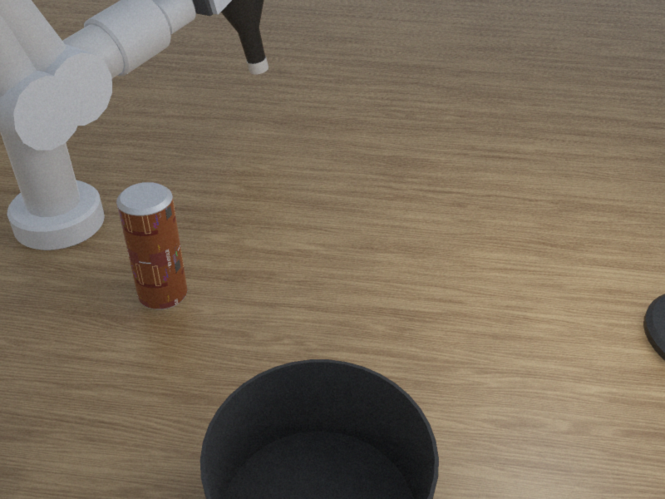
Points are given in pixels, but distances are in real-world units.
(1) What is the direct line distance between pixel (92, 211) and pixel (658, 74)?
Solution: 1.001 m
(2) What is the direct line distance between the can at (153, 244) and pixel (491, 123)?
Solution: 0.611 m
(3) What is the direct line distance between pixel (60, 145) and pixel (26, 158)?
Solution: 0.038 m
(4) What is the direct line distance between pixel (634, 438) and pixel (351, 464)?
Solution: 0.260 m
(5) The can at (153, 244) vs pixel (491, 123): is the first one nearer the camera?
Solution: Yes
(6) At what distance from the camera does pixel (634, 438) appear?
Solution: 0.601 m
